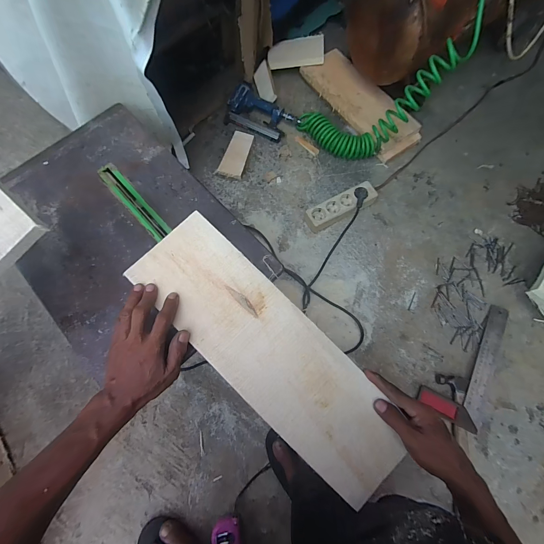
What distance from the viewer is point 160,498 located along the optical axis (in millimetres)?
554

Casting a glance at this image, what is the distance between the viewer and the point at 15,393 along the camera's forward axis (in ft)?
1.981

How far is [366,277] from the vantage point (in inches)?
27.37

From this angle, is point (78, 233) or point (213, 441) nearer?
point (78, 233)

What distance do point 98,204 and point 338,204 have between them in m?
0.543

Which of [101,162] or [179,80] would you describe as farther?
[179,80]

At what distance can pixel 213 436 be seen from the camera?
0.593m

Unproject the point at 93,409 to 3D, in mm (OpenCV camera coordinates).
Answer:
(-223, 173, 344)

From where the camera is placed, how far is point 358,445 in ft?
1.286

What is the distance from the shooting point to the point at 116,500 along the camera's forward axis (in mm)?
551

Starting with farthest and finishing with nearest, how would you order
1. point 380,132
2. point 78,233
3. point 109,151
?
point 380,132, point 109,151, point 78,233

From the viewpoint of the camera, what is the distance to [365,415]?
1.315ft

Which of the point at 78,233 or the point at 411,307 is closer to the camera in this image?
the point at 78,233

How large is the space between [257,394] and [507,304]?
65.0cm

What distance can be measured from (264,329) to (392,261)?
446mm

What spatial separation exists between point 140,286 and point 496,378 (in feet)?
2.445

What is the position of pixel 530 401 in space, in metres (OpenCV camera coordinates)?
(0.563, 0.283, 0.598)

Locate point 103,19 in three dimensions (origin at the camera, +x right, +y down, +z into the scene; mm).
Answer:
(-276, -413, 448)

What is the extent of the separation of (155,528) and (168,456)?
0.118 metres

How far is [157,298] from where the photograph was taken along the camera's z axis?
41.6 centimetres

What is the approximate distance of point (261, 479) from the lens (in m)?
0.565

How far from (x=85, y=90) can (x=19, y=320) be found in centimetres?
54.8

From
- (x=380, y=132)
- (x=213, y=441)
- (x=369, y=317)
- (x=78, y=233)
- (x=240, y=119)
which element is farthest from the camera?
(x=240, y=119)
